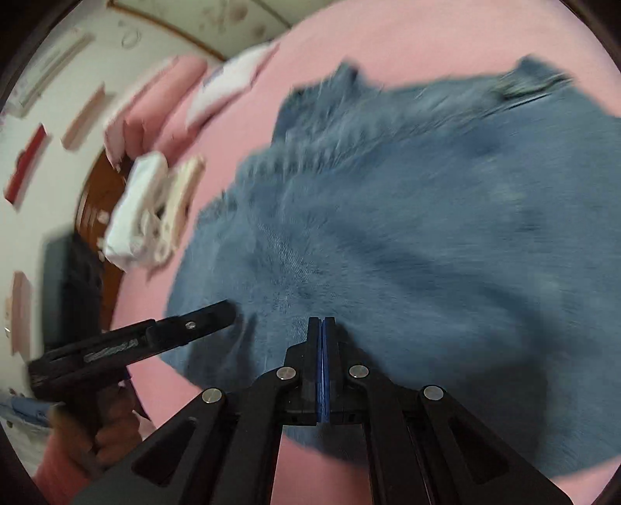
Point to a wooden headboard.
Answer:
[92, 202]

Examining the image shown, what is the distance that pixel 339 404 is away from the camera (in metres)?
0.07

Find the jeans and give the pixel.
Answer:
(408, 217)

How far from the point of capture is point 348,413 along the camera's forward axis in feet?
0.21

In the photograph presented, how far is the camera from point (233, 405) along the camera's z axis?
0.07 metres

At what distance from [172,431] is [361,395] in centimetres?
6.3

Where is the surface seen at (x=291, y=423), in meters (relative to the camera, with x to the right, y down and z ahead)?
(-0.007, 0.055, 0.067)

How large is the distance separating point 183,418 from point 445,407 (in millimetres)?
82

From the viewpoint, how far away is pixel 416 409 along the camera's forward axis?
2.47 inches

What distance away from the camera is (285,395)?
0.238ft

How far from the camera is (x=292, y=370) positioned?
3.16 inches

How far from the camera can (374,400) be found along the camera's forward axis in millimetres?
63

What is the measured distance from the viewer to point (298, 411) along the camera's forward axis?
0.07 meters

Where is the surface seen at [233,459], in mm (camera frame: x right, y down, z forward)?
(-20, 49, 41)
